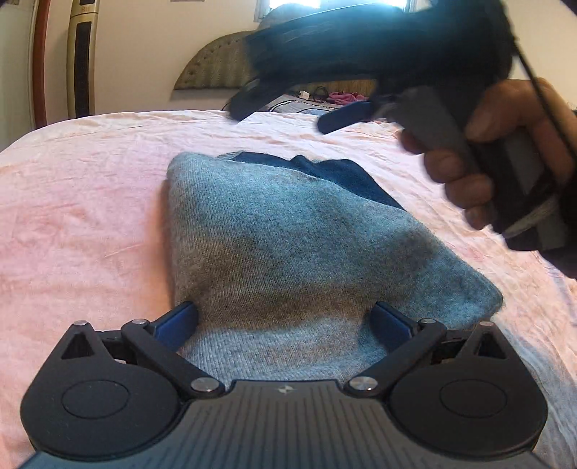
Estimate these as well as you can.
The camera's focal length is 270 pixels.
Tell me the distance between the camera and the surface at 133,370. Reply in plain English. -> Its depth is about 0.058 meters.
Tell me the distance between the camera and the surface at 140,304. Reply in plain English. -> Its depth is about 0.141 meters.
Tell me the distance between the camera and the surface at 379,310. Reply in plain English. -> Its depth is about 0.123 meters.
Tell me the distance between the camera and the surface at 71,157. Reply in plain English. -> Its depth is about 0.285 meters.
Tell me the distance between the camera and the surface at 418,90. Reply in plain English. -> Its depth is about 0.102 meters.
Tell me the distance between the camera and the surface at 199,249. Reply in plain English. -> Its depth is about 0.142 meters.
